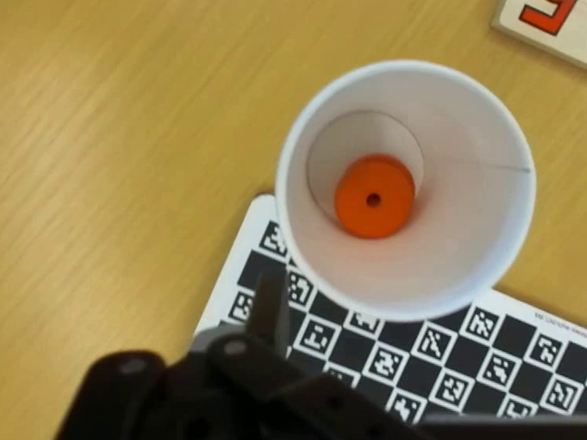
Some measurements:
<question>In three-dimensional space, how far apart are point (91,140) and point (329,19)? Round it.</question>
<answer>Point (329,19) lies at a distance from point (91,140) of about 13 cm.</answer>
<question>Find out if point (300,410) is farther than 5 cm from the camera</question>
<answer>yep</answer>
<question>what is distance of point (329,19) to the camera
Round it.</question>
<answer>The distance from the camera to point (329,19) comes out to 28 cm.</answer>
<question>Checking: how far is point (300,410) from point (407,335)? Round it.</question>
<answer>The Euclidean distance from point (300,410) to point (407,335) measures 22 cm.</answer>
